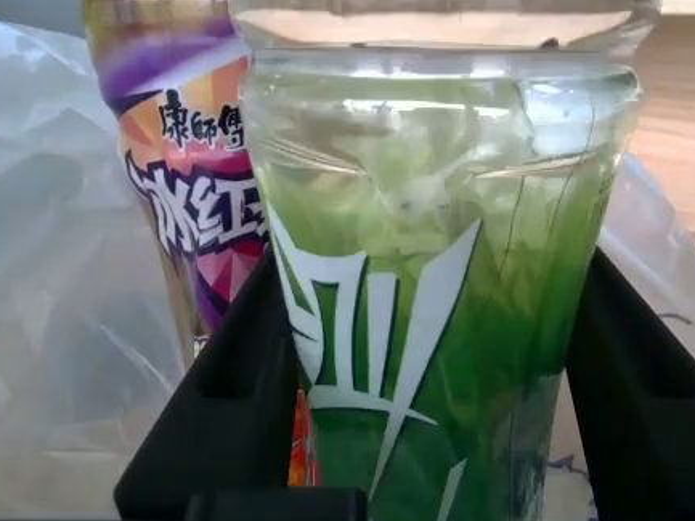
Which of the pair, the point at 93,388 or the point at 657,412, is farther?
the point at 93,388

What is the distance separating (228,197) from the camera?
0.450ft

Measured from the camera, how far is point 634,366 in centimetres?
8.2

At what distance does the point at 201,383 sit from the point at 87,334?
0.625ft

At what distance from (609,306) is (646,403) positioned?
2.3 cm

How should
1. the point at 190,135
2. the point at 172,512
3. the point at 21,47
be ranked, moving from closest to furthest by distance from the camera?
1. the point at 172,512
2. the point at 190,135
3. the point at 21,47

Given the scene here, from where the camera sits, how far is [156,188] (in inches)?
5.58

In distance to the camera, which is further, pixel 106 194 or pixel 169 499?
pixel 106 194

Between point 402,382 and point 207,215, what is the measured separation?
0.077 metres

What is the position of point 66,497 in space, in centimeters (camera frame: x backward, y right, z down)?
(-21.2, -10.8, 9.2)

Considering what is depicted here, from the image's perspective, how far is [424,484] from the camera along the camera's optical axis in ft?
0.306

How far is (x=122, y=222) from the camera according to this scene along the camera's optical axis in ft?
0.777

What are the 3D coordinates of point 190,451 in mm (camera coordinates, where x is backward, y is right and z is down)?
(-74, -21, 26)

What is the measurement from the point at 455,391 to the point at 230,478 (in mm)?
38

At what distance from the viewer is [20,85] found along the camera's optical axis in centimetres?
17.5

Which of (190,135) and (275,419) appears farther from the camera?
(190,135)

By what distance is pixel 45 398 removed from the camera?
236 millimetres

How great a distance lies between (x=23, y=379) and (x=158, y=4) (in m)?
0.180

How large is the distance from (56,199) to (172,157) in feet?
0.379

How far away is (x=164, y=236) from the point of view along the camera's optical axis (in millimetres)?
155

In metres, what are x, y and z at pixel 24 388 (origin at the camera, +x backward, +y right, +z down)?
(-0.232, -0.135, 0.054)

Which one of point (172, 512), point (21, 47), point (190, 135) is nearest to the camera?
point (172, 512)

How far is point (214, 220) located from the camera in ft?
0.462
